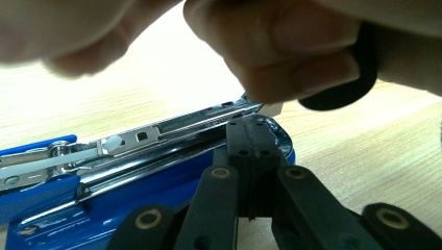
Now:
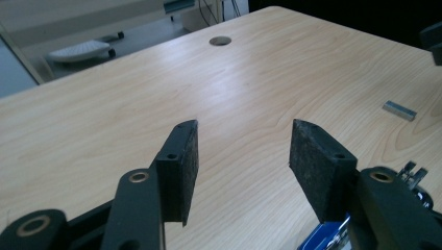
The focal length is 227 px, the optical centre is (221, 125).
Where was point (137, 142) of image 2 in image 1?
out of view
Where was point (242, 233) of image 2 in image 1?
out of view
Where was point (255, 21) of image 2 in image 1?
out of view
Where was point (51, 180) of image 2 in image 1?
out of view
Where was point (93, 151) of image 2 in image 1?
out of view
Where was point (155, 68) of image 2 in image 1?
out of view
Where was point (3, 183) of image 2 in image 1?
out of view
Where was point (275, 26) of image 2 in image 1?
out of view
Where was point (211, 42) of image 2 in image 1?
out of view
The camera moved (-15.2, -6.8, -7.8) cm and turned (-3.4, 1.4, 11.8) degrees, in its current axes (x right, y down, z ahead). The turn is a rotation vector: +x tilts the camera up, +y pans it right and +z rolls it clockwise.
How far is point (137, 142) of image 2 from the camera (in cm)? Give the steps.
Match in image 1: out of view, so can't triangulate
Estimated depth ≈ 29.6 cm
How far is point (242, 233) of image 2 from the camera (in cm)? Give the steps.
Match in image 1: out of view, so can't triangulate
Estimated depth ≈ 20.6 cm
